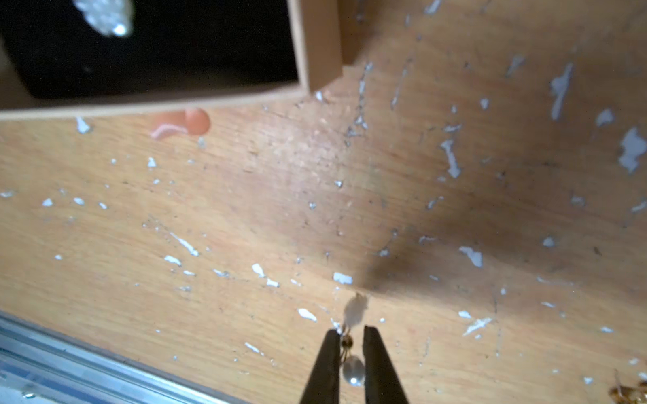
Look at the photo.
Input: From where this photo was taken, how far away is pixel x=24, y=311? No need to be exact. Tell me briefly.
Output: Around 0.19 m.
Input: Guess how far the metal rail seen at x=77, y=372 is from the lens. No need to be exact. Tell me briefly.
Output: Estimated at 0.21 m.
Input: Could you estimate how far pixel x=287, y=314 is from the camera? No need to be exact. Tell me briefly.
Output: I'd estimate 0.13 m.
Input: Which one is less deep in the scene, pixel x=252, y=315 or pixel x=269, y=119? Tell me briefly.
Output: That would be pixel x=269, y=119.
